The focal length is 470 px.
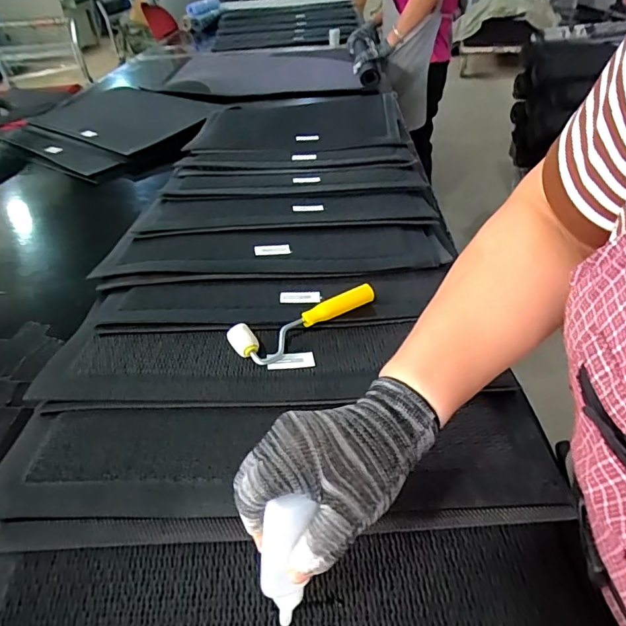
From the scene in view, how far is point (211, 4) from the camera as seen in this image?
1.978 m

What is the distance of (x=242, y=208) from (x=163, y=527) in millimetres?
525

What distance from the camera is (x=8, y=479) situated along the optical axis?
39.3cm

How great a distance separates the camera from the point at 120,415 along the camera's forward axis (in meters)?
0.449

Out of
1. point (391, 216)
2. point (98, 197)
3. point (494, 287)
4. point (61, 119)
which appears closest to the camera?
point (494, 287)

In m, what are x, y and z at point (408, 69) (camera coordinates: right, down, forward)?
(0.347, -0.889, 1.689)

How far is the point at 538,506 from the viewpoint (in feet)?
1.257

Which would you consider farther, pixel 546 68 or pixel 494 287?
pixel 546 68

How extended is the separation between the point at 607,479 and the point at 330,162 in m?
0.753

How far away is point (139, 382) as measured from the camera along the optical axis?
18.55 inches

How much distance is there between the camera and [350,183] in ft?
2.737

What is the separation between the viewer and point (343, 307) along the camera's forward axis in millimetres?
553

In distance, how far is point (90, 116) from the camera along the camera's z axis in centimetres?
118.4

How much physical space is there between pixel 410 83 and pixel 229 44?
75.1cm

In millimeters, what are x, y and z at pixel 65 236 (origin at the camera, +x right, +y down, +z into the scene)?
(-485, -150, 890)

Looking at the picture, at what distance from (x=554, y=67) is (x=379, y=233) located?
1.468 m

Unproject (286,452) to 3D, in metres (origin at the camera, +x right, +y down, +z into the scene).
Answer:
(-0.016, 0.085, 0.286)

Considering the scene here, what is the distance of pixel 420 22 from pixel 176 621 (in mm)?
1629

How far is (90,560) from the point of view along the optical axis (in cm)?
36.3

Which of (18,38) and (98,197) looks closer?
(98,197)

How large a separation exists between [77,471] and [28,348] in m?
0.300

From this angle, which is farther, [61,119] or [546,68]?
[546,68]

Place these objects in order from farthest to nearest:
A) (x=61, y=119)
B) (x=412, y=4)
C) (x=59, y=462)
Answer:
(x=412, y=4) > (x=61, y=119) > (x=59, y=462)
